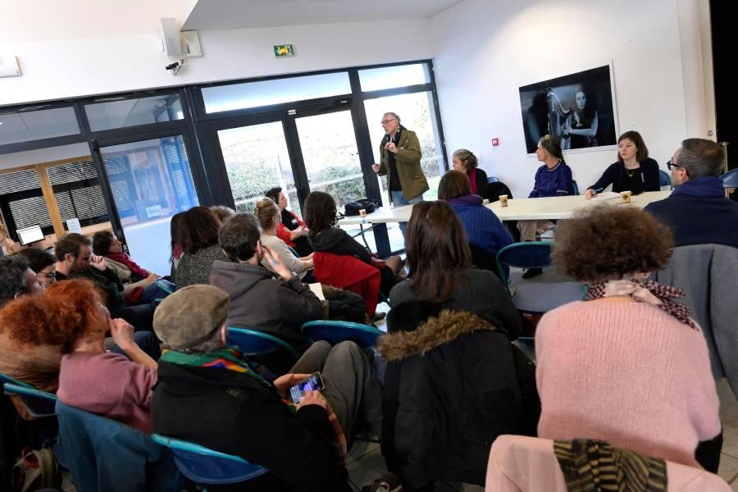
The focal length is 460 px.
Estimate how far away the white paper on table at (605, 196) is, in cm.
329.7
